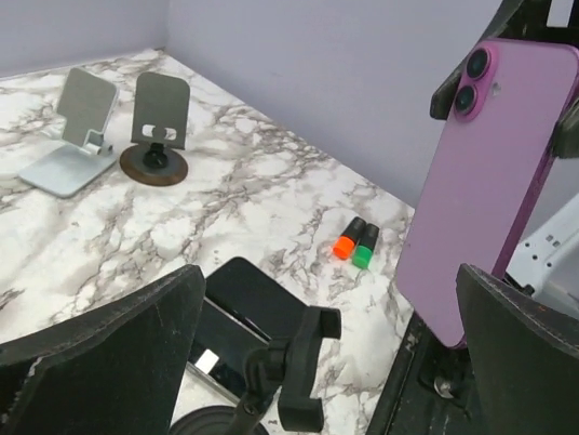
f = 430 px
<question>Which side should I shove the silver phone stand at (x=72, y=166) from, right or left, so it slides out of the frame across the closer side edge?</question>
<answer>right</answer>
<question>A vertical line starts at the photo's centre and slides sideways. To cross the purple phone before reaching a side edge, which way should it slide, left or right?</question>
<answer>right</answer>
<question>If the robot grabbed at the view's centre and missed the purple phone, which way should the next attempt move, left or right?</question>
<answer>right</answer>
